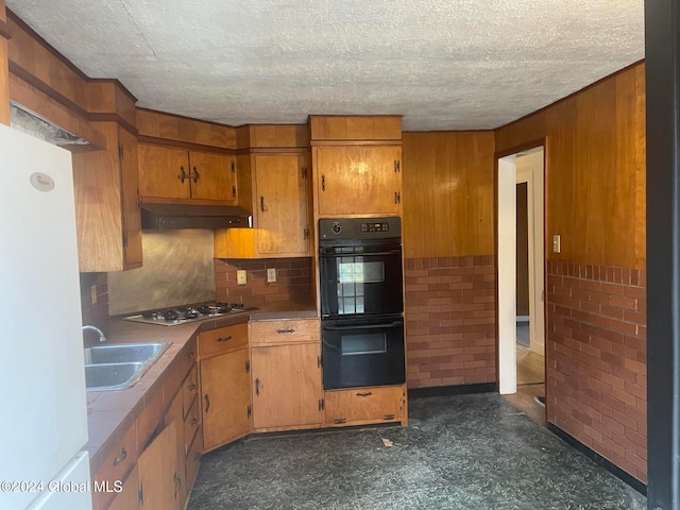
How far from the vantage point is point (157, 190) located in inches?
111

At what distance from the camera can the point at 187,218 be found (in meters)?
2.77

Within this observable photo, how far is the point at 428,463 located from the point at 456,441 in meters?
0.37

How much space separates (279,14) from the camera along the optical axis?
1.62m

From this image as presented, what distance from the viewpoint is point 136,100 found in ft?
8.41

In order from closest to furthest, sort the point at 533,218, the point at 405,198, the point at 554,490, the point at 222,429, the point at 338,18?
the point at 338,18 → the point at 554,490 → the point at 222,429 → the point at 405,198 → the point at 533,218

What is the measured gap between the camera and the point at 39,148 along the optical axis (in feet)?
2.81

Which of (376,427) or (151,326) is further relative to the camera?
(376,427)

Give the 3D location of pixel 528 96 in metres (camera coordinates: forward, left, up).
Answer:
(2.74, -1.20, 1.01)

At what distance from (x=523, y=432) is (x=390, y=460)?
1030 millimetres

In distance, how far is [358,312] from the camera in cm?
306

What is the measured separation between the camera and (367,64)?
6.93 ft

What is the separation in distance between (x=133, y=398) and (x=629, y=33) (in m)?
2.48

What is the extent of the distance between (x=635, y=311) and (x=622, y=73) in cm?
128

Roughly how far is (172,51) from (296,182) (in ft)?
4.79

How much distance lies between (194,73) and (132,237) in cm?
98

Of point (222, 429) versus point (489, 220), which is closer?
point (222, 429)

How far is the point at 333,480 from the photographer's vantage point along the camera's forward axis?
98.1 inches

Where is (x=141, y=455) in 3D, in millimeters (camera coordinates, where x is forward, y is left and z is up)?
(1553, 715, -722)

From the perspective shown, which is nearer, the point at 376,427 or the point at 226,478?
the point at 226,478

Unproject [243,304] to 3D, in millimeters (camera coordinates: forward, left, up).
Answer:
(3463, 773, -397)

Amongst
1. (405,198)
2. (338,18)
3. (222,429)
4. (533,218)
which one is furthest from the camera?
(533,218)

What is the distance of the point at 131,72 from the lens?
7.08 feet
